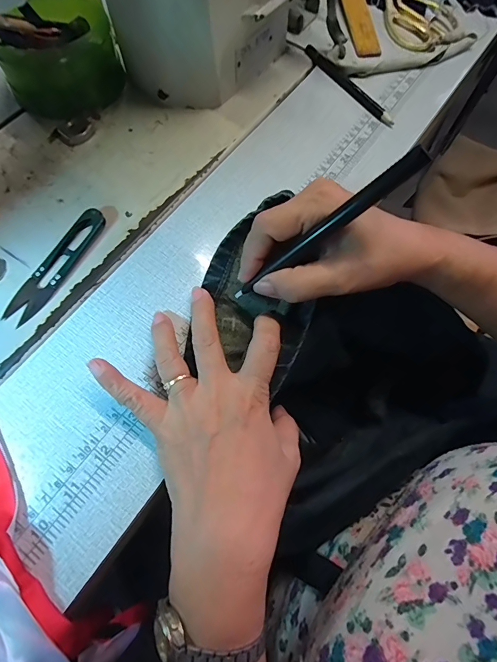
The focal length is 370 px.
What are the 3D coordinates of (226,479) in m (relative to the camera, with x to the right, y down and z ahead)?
(-0.011, 0.076, 0.190)

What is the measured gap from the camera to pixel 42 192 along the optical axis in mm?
301

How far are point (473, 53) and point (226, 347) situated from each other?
16.33 inches

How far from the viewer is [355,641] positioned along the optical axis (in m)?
0.186

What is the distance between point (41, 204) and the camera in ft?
0.976

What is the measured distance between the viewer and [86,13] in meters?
0.342

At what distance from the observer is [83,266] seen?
277 mm

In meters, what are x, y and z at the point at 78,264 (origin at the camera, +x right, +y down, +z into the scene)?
(-0.127, -0.050, 0.276)

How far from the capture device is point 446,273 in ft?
0.790

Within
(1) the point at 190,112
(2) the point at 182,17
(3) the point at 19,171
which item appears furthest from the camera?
(1) the point at 190,112

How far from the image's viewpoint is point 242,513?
0.185 metres

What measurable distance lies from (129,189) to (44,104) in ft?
0.367

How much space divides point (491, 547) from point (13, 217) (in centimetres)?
38.1

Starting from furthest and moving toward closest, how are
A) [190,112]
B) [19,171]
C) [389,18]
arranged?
[389,18] → [190,112] → [19,171]

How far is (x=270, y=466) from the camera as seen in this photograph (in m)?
0.207

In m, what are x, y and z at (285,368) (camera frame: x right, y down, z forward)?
(0.024, 0.025, 0.242)

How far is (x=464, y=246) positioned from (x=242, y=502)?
21.1 cm

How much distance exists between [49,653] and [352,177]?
14.85 inches

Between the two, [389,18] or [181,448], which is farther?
[389,18]

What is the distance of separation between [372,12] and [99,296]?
0.421 meters

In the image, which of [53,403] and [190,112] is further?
[190,112]

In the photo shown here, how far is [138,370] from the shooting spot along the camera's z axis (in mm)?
251

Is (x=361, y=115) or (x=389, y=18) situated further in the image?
(x=389, y=18)
